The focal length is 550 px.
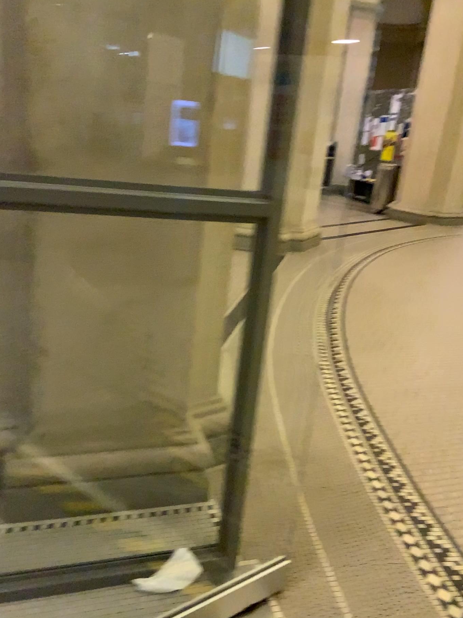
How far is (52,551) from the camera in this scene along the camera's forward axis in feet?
5.77

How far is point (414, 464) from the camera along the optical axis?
94.3 inches

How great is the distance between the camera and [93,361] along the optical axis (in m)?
1.86

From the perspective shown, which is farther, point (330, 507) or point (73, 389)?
point (330, 507)

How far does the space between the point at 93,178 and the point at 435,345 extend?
2955mm

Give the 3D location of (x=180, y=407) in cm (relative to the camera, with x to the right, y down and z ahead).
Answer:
(-19, 36, 200)

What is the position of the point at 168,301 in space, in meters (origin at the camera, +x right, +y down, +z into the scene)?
(-0.22, -0.02, 1.86)

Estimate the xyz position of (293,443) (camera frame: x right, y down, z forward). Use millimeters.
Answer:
(283, 609, 2469)

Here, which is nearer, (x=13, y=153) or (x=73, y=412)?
(x=13, y=153)

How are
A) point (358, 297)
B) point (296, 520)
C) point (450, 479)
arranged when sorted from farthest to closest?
point (358, 297) > point (450, 479) > point (296, 520)

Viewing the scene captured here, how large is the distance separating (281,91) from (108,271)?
31.3 inches

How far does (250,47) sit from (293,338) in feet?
7.07

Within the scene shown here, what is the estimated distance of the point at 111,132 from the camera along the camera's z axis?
163cm

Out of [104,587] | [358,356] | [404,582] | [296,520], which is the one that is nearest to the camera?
[104,587]

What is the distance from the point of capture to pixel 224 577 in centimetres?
166

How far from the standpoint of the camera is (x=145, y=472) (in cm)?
197

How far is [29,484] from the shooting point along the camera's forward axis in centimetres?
186

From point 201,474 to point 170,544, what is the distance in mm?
286

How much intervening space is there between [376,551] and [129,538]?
0.84 m

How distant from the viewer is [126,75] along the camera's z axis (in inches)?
62.3

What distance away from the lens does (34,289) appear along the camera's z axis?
1.75m

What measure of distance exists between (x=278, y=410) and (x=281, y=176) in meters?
1.62

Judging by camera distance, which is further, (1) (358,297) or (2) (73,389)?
(1) (358,297)
